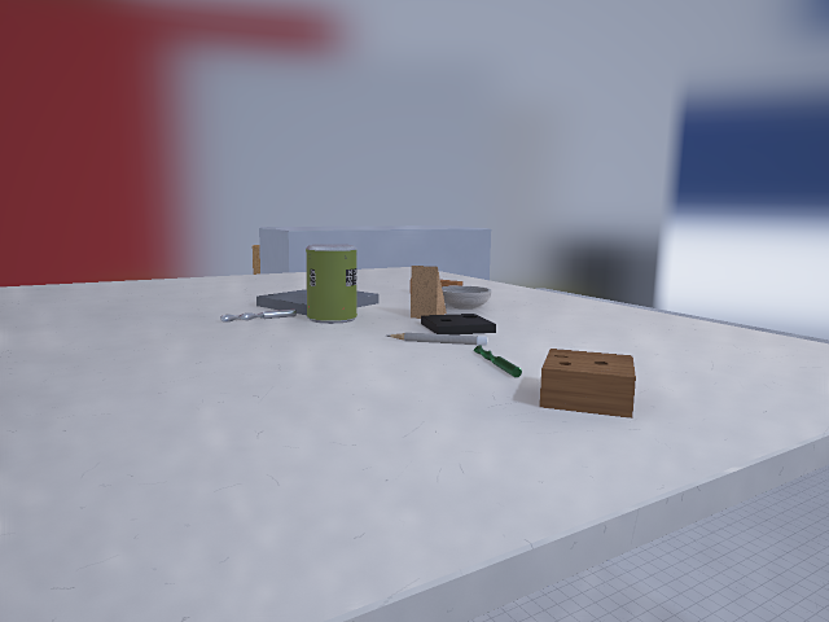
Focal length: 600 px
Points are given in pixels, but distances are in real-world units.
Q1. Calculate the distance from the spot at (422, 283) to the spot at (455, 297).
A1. 9.1 cm.

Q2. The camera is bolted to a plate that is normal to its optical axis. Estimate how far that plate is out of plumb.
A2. 10 deg.

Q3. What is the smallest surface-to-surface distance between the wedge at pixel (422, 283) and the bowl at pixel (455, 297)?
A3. 2.6 cm.

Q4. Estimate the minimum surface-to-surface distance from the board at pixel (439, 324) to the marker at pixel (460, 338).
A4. 3.5 cm.

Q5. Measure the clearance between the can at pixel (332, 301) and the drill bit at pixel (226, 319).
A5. 2.1 cm.

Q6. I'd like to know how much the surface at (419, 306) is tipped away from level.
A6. 90 deg.

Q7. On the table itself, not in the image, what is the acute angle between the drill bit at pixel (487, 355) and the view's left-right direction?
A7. 74 deg.

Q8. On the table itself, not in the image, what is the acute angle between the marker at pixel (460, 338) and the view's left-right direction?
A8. 10 deg.

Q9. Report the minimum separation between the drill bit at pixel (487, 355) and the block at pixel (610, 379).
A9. 2.9 cm.

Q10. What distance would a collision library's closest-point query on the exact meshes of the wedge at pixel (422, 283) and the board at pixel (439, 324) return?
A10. 2.4 cm.

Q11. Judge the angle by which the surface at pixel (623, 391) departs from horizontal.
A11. 90 deg.

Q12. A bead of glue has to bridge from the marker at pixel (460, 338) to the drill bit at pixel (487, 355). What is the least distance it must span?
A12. 3.2 cm.

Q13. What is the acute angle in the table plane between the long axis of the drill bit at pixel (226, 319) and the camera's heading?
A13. 59 deg.

